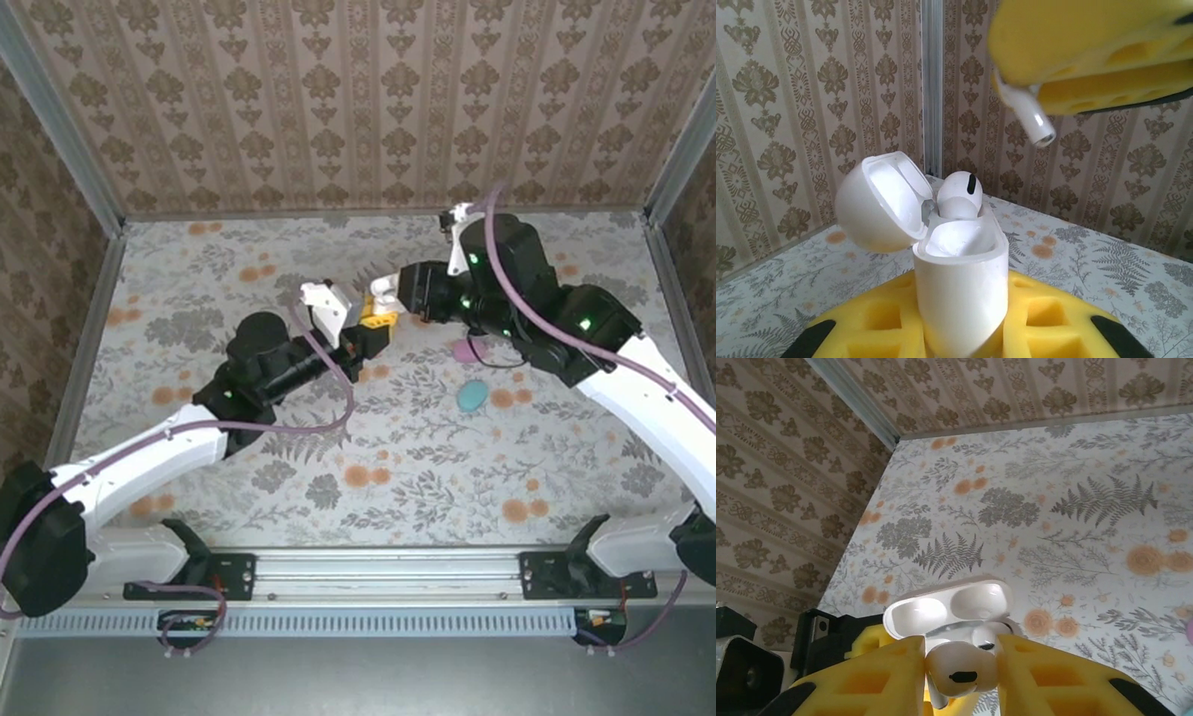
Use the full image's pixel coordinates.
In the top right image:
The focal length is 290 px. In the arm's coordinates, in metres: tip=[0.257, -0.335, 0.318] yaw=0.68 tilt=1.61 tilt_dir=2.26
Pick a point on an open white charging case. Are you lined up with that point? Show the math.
Open white charging case: pixel (958, 276)
Going straight down, the gripper lands at: (962, 285)
Error right in the image ≈ -0.002 m
Error up in the image ≈ -0.028 m, after correcting for the viewing angle (in raw pixels, the point is above the landing spot)
Image right, in the arm's axes = (cos(yaw), sin(yaw)) = (cos(0.68), sin(0.68)) = (0.778, 0.629)
Image up, in the arm's axes = (-sin(yaw), cos(yaw)) = (-0.629, 0.778)
Move = error right × image right + error up × image up = -0.002 × (0.778, 0.629) + (-0.028) × (-0.629, 0.778) = (0.016, -0.023) m
New position = tip + move = (0.257, -0.335) + (0.016, -0.023) = (0.273, -0.358) m
Distance to move = √(0.016² + (-0.023)²) = 0.028 m
Lined up (within 0.02 m)? 0.028 ≥ 0.02, so no
